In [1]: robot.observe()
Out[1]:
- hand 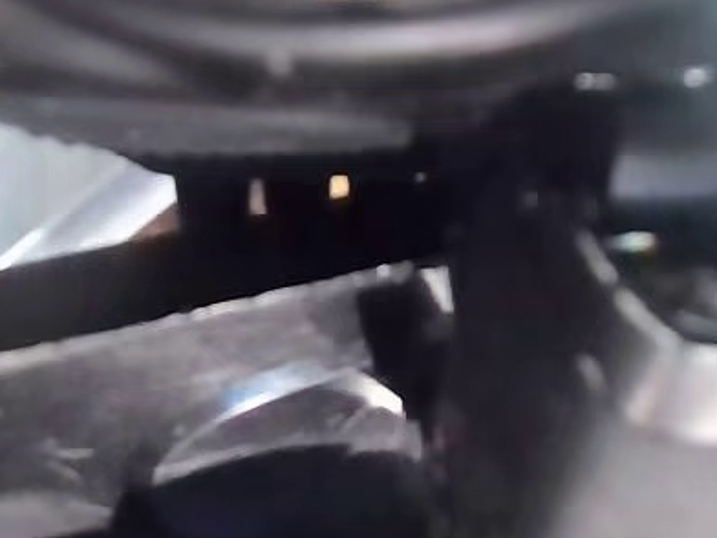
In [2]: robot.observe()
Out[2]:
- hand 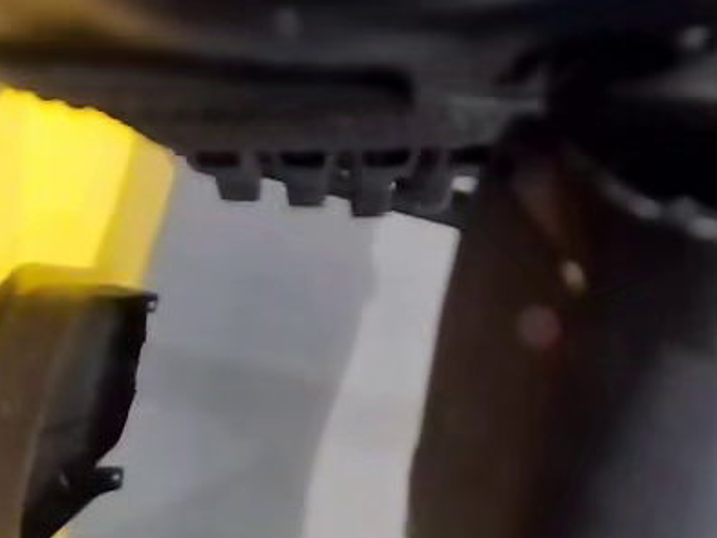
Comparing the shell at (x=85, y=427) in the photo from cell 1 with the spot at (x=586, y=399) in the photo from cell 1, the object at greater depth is the shell at (x=85, y=427) in the photo from cell 1.
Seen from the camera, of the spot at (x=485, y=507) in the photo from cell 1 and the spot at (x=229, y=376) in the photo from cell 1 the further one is the spot at (x=229, y=376) in the photo from cell 1.
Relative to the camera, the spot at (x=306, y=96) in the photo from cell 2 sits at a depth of 2.3 inches.
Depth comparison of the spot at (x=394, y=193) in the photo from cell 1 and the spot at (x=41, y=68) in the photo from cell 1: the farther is the spot at (x=394, y=193) in the photo from cell 1.
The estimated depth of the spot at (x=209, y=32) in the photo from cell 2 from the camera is 1.9 inches.
